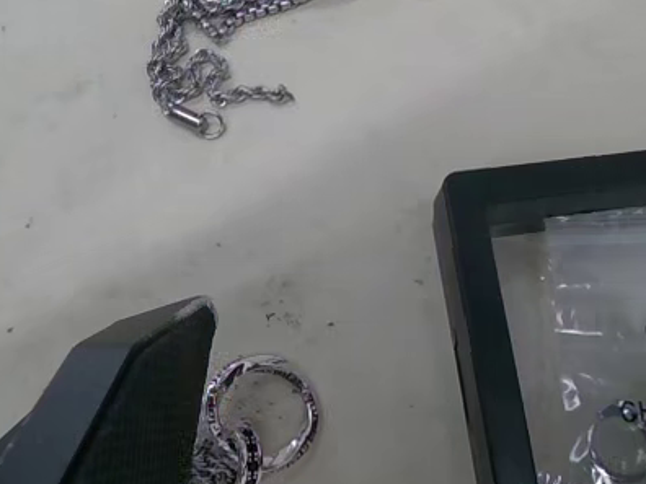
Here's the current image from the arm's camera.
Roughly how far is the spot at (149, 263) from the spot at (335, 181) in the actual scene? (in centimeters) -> 4.0 cm
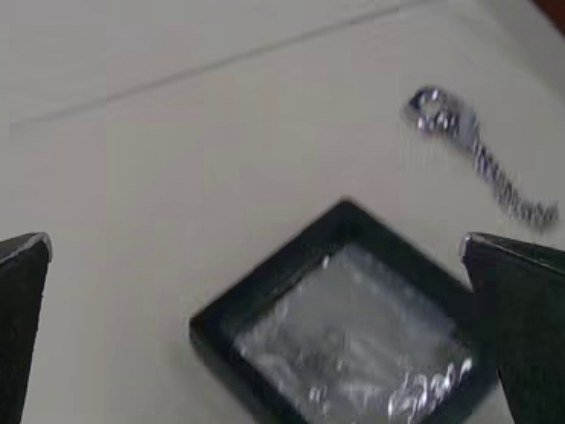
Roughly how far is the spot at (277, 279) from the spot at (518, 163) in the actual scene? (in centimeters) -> 11.1 cm
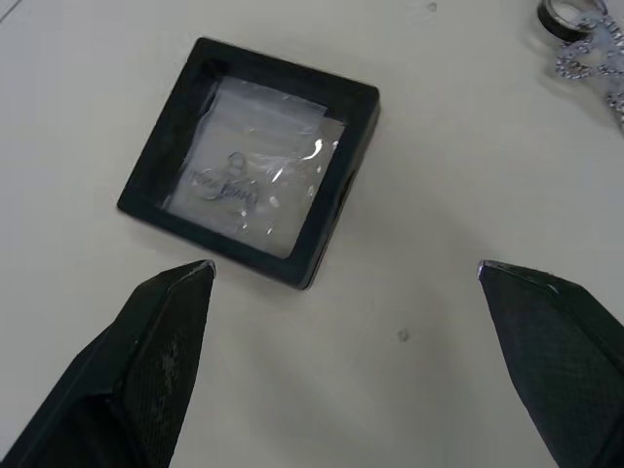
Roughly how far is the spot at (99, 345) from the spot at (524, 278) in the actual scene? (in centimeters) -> 8.1 cm
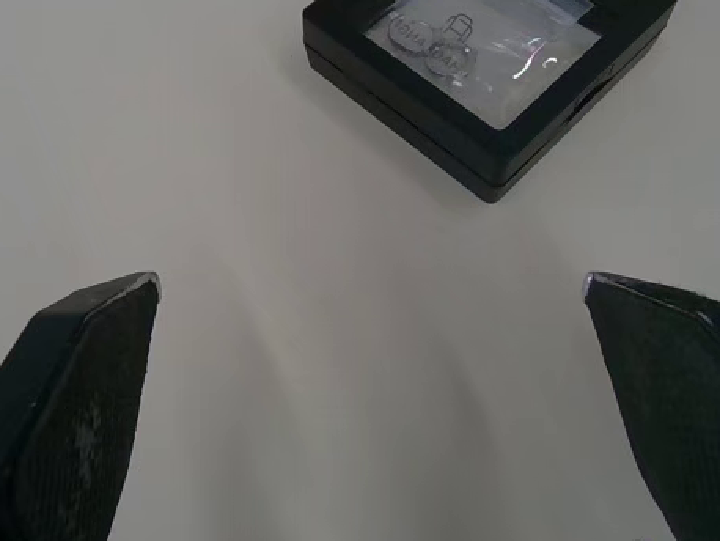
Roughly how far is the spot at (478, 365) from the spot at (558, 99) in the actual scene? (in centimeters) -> 6.5 cm
